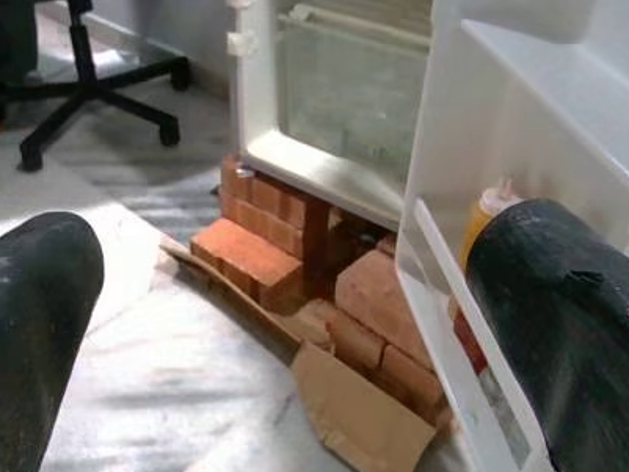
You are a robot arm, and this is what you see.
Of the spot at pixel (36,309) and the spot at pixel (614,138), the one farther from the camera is the spot at pixel (614,138).
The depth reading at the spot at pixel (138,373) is 99.3 centimetres.
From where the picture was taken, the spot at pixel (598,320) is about 7.3 centimetres away.
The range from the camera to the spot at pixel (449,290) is 70.6 centimetres.
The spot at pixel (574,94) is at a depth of 47.5 centimetres.
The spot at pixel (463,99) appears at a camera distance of 63.9 centimetres.
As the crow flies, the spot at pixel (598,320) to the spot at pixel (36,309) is 6.4 centimetres.
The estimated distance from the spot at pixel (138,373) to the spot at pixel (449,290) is 53.5 centimetres.
